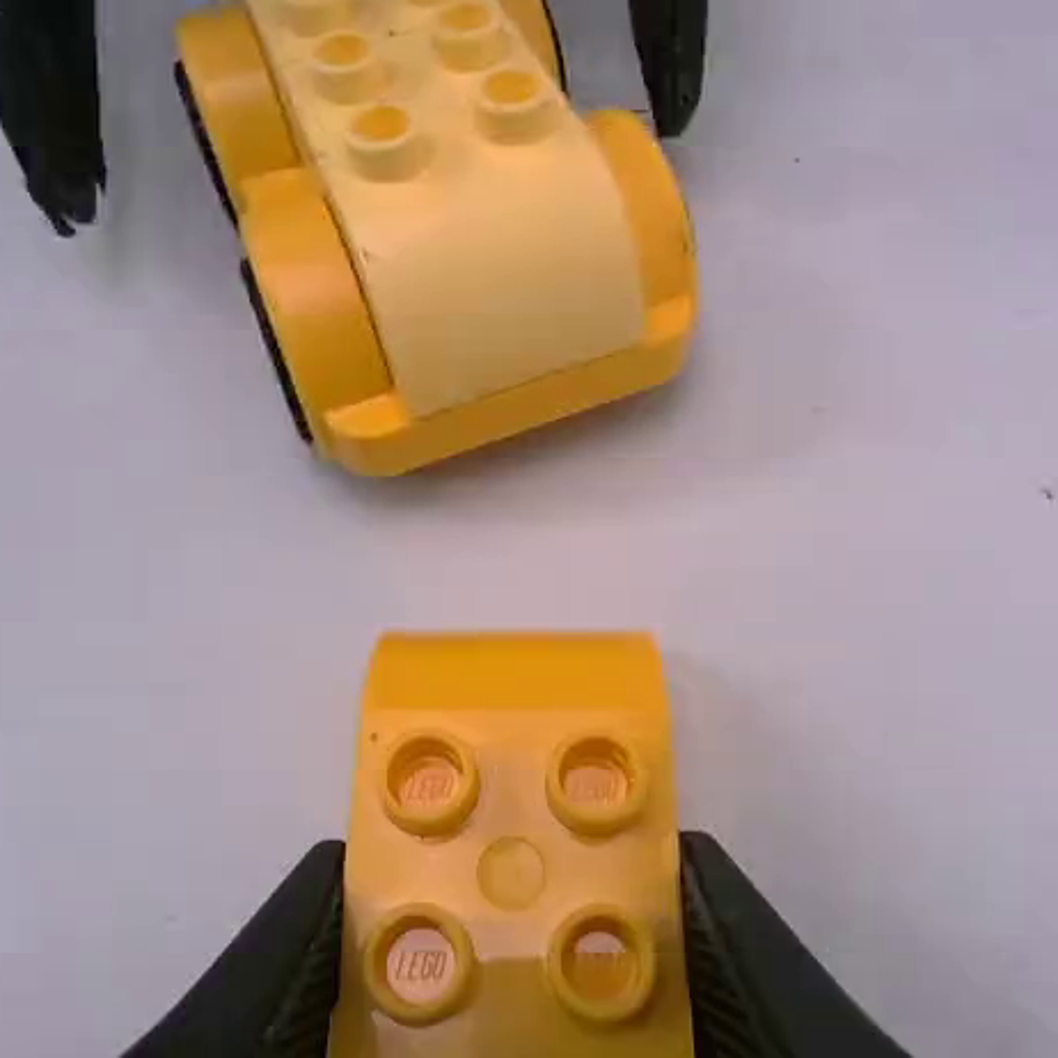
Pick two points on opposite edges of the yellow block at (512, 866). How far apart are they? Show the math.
Actual span: about 3.0 cm
Edge pixels: (346, 866), (676, 866)
Apparent span = 676 - 346 = 330 px
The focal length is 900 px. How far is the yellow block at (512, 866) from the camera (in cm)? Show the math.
Distance = focal length * actual span / apparent span = 900 * 3.0 / 330 = 8.2 cm
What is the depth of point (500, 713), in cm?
8.8
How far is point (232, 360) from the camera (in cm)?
14.5
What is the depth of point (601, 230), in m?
0.104
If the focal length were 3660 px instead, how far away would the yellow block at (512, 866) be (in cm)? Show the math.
Distance = focal length * actual span / apparent span = 3660 * 3.0 / 330 = 33.3 cm
